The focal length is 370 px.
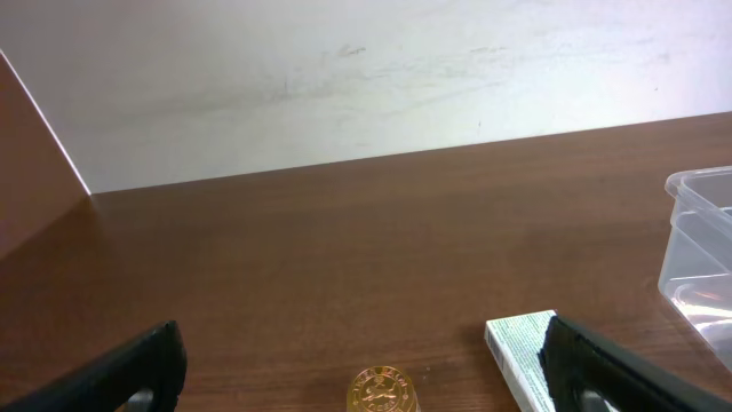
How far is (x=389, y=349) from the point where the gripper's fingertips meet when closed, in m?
0.212

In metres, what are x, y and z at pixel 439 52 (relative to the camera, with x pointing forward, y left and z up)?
(0.536, -0.104, 0.224)

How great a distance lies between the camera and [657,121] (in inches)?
22.63

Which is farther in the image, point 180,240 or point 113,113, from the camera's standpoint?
point 113,113

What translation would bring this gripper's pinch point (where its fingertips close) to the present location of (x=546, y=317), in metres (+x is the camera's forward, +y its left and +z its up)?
(0.169, -0.129, -0.045)

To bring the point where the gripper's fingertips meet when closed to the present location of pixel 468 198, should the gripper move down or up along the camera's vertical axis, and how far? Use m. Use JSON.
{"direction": "up", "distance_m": 0.044}

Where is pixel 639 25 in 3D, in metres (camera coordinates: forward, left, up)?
(0.511, -0.379, 0.252)

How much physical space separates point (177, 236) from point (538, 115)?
0.558m

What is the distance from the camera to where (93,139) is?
618 millimetres

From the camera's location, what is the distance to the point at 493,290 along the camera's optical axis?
0.329m

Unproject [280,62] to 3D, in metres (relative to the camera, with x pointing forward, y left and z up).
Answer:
(0.548, 0.129, 0.214)

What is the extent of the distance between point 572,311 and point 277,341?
9.59 inches

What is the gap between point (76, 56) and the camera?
551 millimetres

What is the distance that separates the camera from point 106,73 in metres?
0.563

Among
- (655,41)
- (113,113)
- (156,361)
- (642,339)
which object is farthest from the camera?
(113,113)

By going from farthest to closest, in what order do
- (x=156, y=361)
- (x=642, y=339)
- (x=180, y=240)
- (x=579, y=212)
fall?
1. (x=180, y=240)
2. (x=579, y=212)
3. (x=642, y=339)
4. (x=156, y=361)

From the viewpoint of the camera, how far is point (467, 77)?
1.813ft

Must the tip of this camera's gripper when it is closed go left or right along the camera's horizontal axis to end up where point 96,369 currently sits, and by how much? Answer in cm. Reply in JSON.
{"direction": "left", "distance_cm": 4.9}

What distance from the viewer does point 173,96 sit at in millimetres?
578

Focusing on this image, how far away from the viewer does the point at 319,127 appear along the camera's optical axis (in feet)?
1.962

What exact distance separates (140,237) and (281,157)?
24.1 centimetres

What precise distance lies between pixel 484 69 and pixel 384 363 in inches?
17.59

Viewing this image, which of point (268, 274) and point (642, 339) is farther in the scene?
point (268, 274)

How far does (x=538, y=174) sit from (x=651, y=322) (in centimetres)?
25.1

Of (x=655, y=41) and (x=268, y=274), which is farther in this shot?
(x=655, y=41)

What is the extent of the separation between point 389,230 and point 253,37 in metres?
0.346

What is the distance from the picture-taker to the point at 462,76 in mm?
552
